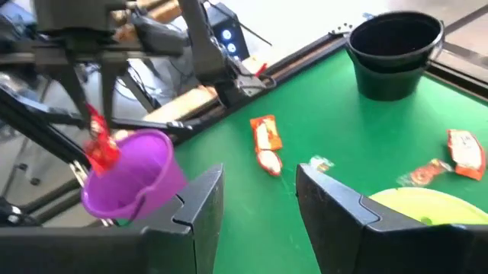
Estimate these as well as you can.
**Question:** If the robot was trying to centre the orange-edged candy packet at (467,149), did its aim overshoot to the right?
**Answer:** no

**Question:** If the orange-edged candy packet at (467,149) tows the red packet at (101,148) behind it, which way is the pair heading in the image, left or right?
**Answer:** right

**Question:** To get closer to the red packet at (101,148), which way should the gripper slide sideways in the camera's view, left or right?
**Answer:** left

